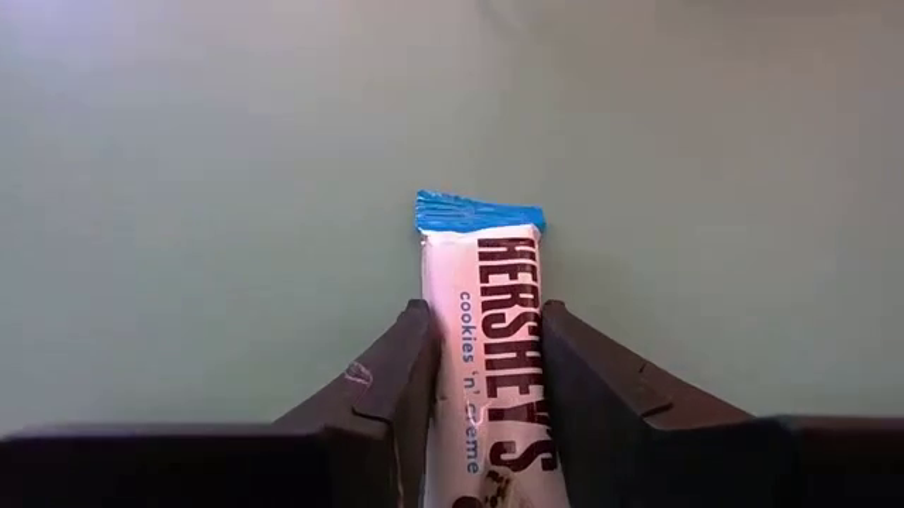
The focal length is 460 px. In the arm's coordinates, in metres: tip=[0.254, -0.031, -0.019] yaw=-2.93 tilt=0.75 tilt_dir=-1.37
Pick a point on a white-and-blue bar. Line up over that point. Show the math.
White-and-blue bar: at (497, 359)
Spot straight below the gripper: (494, 332)
Gap right in the picture ≈ 0.001 m
Gap up in the picture ≈ -0.006 m
Picture right, in the arm's axes = (cos(yaw), sin(yaw)) = (cos(-2.93), sin(-2.93)) = (-0.978, -0.210)
Picture up, in the arm's axes = (-sin(yaw), cos(yaw)) = (0.210, -0.978)
Move = gap right × picture right + gap up × picture up = 0.001 × (-0.978, -0.210) + (-0.006) × (0.210, -0.978) = (-0.002, 0.006) m
Goal = tip + move = (0.254, -0.031) + (-0.002, 0.006) = (0.252, -0.025) m
Distance to move = √((-0.002)² + 0.006²) = 0.006 m
Lined up already (within 0.02 m)? 0.006 < 0.02, so yes
